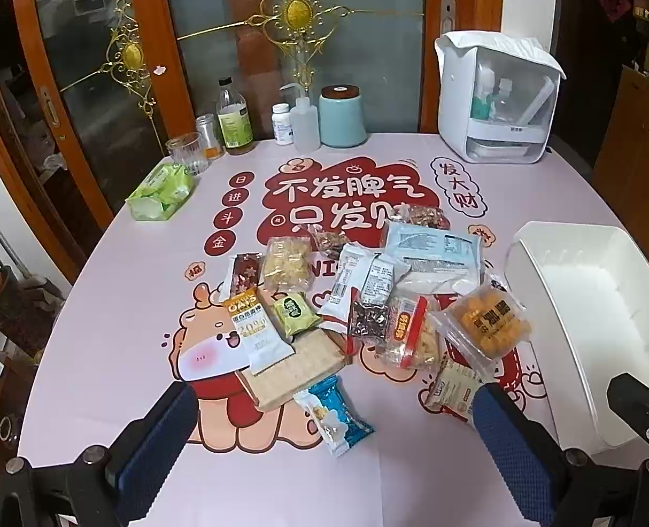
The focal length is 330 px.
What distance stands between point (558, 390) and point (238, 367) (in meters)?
0.379

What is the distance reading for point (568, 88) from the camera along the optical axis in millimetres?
2191

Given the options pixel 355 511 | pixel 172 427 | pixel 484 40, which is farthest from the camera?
pixel 484 40

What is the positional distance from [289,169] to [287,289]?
34.1 centimetres

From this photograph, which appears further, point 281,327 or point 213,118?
point 213,118

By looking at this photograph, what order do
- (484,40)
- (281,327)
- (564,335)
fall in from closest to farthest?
(564,335) → (281,327) → (484,40)

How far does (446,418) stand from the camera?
0.310m

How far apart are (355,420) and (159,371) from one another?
259 mm

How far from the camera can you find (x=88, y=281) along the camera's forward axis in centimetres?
50.9

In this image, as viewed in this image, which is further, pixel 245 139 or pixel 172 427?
pixel 245 139

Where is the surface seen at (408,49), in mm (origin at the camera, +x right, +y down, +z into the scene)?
(201, -536, 675)

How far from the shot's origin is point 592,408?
210 mm

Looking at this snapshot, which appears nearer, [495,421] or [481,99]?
[495,421]

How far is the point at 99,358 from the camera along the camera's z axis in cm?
39.1

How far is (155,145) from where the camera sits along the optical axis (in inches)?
34.15

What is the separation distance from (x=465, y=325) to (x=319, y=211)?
325mm

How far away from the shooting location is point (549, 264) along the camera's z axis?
43.8 centimetres

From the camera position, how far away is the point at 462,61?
0.530 meters

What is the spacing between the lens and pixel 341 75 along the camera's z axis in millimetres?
737

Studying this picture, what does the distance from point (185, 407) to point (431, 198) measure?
0.575m

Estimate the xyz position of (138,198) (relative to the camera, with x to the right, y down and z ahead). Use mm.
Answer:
(-374, -139, 579)

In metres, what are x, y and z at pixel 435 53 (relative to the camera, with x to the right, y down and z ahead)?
(0.265, -0.521, 0.654)

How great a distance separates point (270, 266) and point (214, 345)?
0.131 meters
